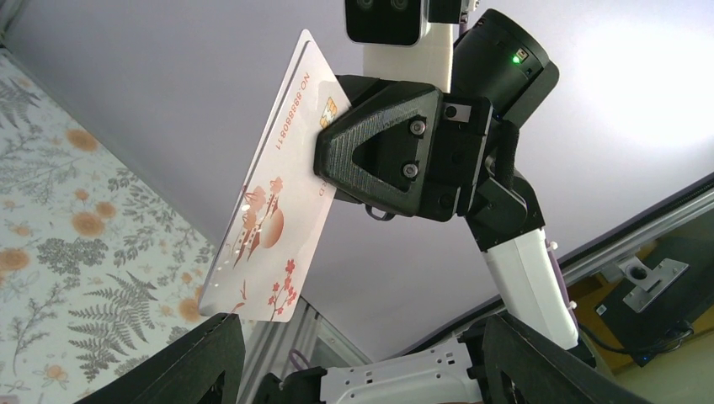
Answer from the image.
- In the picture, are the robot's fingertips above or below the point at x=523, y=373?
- above
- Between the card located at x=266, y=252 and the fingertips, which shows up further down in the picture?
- the fingertips
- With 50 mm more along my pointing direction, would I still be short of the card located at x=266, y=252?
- nope
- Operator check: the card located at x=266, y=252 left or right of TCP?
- left
